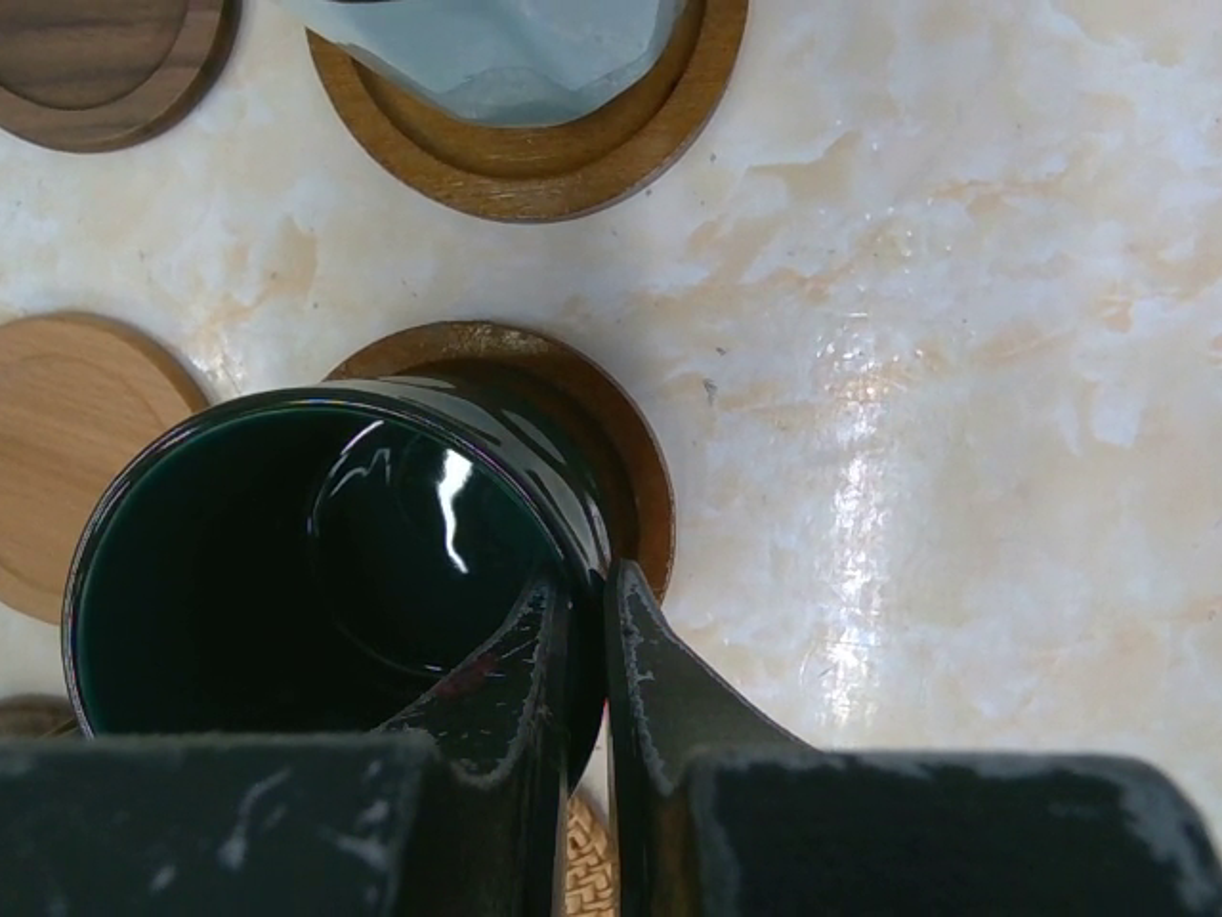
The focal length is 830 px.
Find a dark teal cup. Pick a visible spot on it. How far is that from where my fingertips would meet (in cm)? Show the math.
Where the fingertips would meet: at (593, 578), depth ≈ 14.9 cm
Dark teal cup: at (319, 539), depth ≈ 18.2 cm
Forward = object depth − fingertip depth = 18.2 − 14.9 = 3.3 cm
Right of the fingertips ≈ -6.1 cm
Down from the fingertips ≈ -0.4 cm
Total distance = √(forward² + right² + down²) = √(3.3² + (-6.1)² + (-0.4)²) = 6.9 cm
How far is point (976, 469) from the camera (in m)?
0.217
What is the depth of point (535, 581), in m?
0.128
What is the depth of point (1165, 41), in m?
0.197
